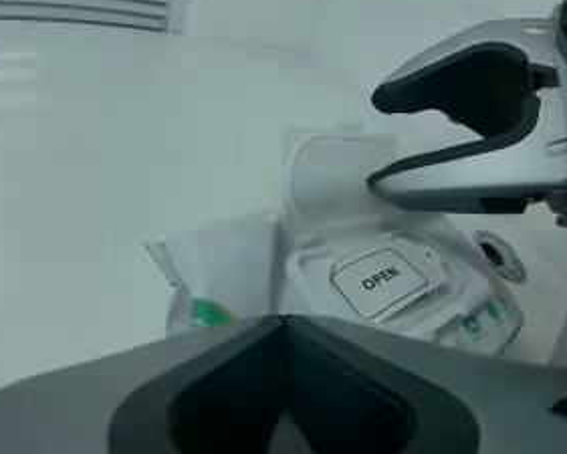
**How much more depth does pixel (206, 126) have than the flat sticker at pixel (380, 279)?
Options: 7.9 inches | 5.1 inches**
5.1 inches

**depth of pixel (303, 21)
Options: 4.9 inches | 10.5 inches | 2.3 inches | 22.6 inches**
22.6 inches

**Quick one: depth of pixel (337, 81)?
Options: 20.7 inches | 2.1 inches | 4.5 inches | 9.6 inches**
20.7 inches

